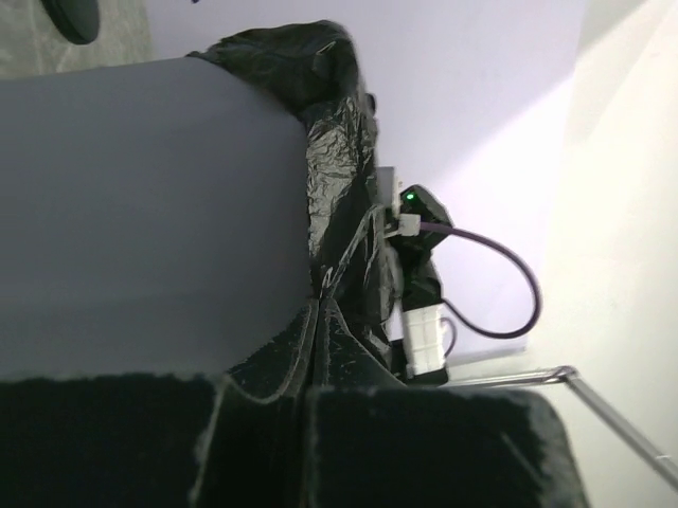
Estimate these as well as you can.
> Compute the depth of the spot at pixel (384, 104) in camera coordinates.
roughly 33.9 inches
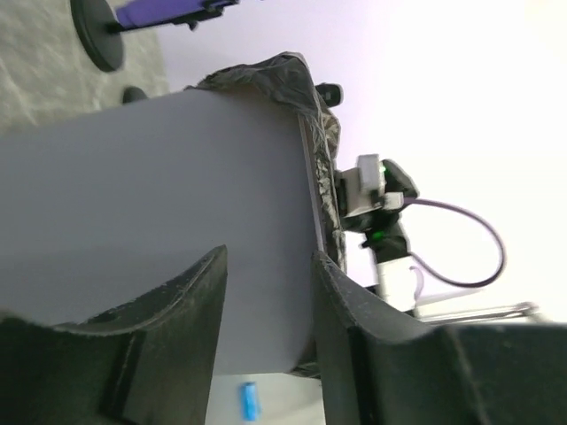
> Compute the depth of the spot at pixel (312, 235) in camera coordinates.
roughly 7.1 inches
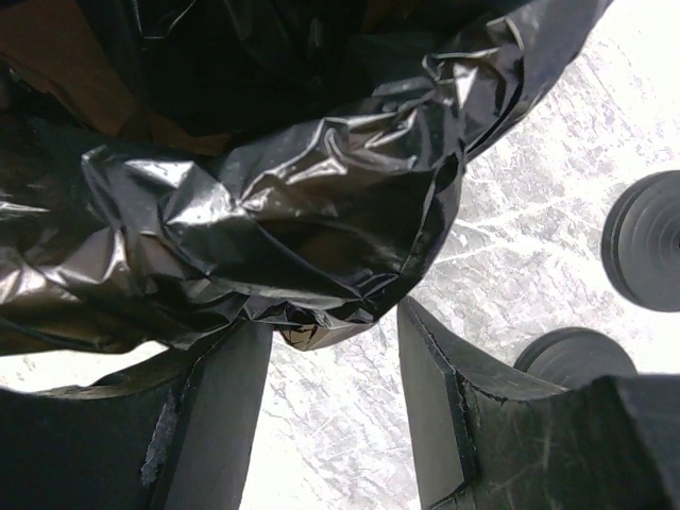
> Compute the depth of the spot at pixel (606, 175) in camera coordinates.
roughly 13.1 inches
